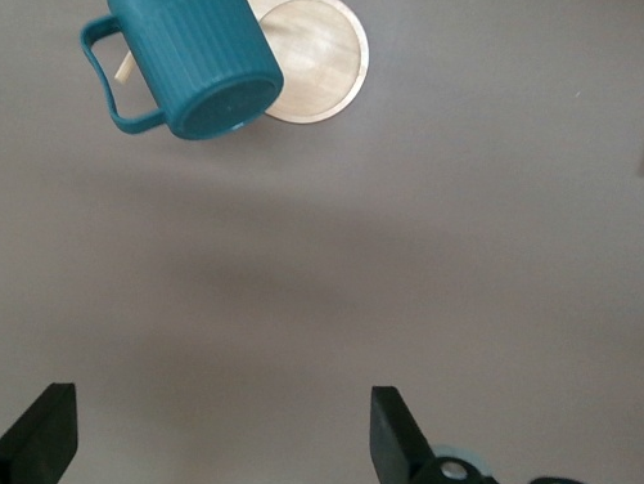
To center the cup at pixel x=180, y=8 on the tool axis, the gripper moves 3 centimeters left and 16 centimeters up.
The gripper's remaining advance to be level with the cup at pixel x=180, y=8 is 12 centimeters.
